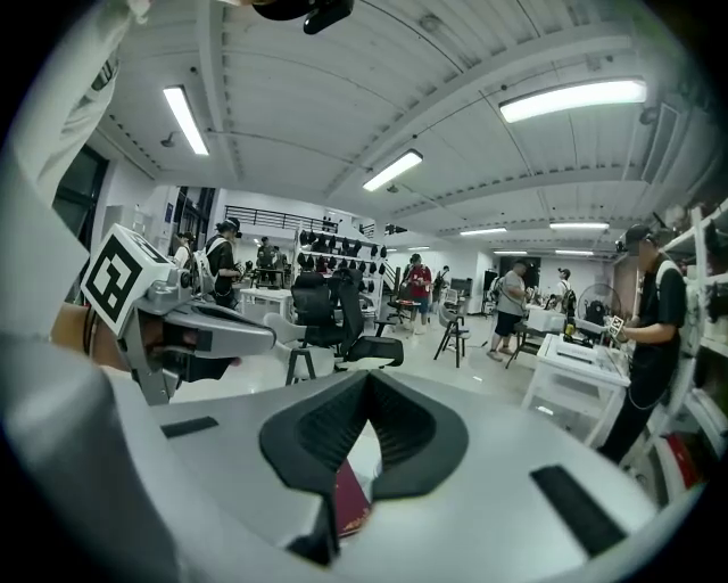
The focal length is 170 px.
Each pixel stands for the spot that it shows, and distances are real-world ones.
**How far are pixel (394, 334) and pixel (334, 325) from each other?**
About 5.2 feet.

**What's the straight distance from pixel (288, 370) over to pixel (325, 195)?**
About 12.0 feet.

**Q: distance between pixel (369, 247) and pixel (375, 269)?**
About 1.7 feet.

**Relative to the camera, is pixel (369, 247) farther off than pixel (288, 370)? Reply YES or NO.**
YES.

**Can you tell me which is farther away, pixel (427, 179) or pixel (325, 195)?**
Pixel (325, 195).

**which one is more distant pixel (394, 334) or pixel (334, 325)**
Pixel (394, 334).

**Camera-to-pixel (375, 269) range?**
About 12.8 feet.

